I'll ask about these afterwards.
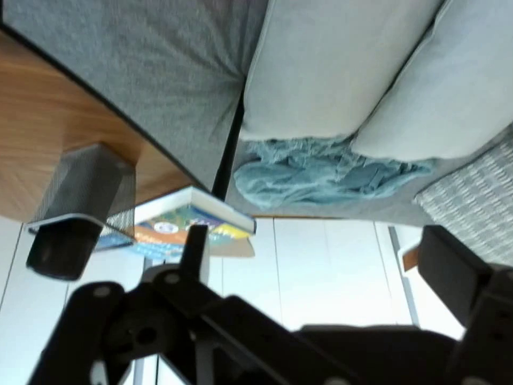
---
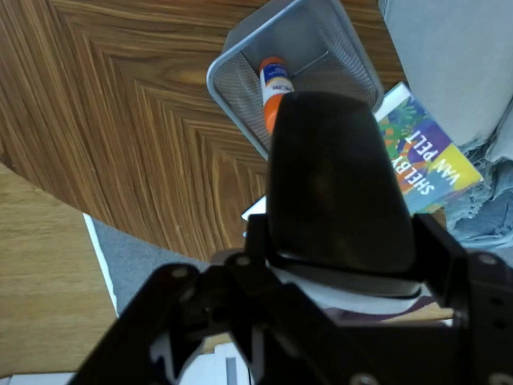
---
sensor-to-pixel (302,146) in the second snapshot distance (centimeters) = 18.0
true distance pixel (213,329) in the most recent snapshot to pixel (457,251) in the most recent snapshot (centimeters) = 8.4
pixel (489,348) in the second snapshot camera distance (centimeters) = 7.7
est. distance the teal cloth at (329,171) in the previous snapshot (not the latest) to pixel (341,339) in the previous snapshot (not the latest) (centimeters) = 120.9
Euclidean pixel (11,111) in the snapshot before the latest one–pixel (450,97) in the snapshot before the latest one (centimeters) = 79.0
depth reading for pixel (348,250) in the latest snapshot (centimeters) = 14.2
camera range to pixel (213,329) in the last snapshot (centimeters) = 11.8
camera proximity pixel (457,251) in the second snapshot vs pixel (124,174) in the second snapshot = pixel (457,251) in the second snapshot
